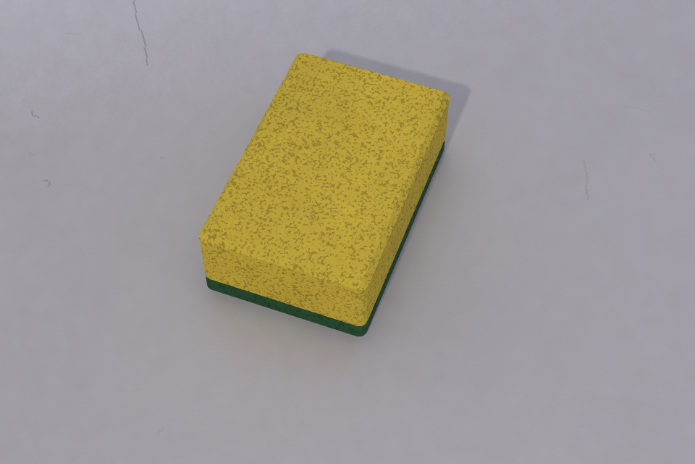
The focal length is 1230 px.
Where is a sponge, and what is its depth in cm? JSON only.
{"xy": [326, 193], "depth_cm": 43.7}
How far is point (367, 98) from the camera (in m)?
0.463
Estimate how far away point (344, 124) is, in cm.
45.6
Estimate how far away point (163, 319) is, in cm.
44.5
